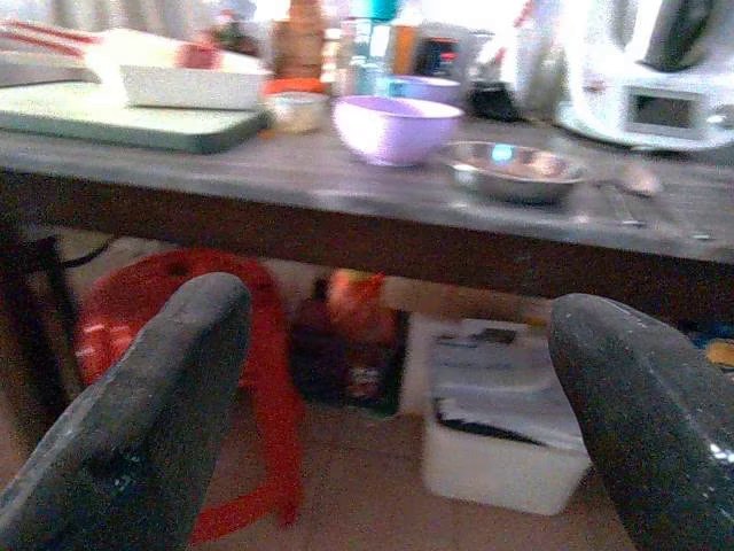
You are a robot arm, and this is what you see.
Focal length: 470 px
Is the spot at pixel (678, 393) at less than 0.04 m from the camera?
No
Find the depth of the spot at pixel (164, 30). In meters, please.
1.038 m
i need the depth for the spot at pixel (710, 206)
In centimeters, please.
51.3 cm
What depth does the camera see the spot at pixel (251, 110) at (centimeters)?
66.3 cm
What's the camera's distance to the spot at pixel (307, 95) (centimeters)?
68.4 cm
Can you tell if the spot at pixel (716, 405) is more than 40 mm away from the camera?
Yes
